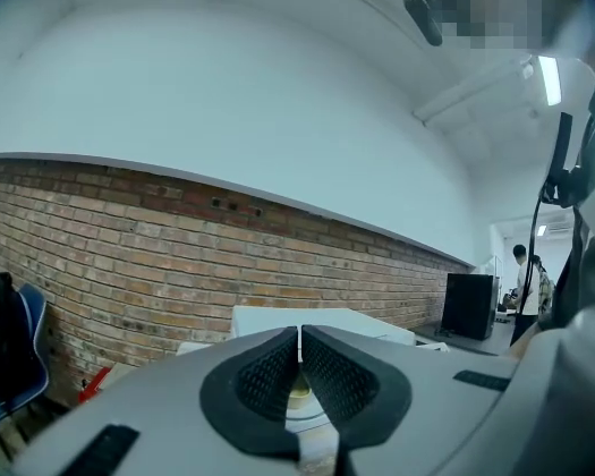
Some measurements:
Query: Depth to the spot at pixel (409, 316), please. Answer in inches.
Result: 47.8
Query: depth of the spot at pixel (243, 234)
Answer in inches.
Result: 29.7
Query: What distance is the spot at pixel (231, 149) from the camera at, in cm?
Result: 63.7
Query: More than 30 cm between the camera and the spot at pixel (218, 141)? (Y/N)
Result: Y
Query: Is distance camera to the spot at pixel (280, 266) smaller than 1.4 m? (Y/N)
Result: Y
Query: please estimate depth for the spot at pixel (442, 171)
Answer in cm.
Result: 154.4
